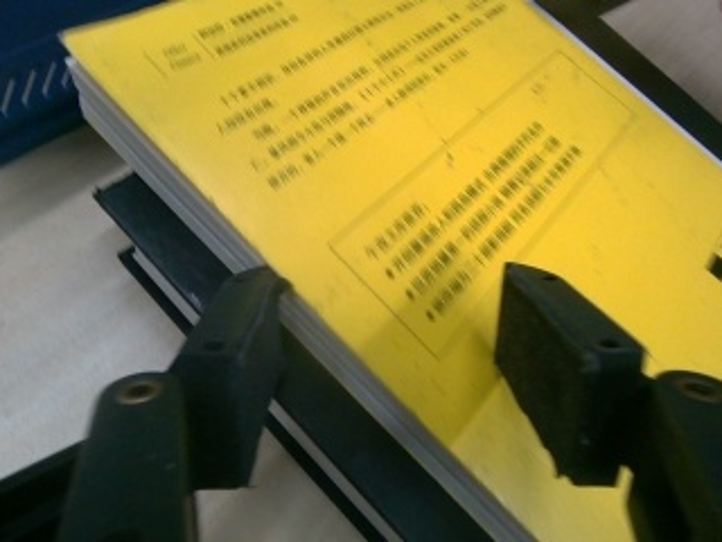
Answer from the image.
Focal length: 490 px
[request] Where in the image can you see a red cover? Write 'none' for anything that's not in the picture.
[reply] none
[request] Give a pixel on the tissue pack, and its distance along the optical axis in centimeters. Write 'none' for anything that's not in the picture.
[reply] none
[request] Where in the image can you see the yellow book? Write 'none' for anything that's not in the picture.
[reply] [452, 170]
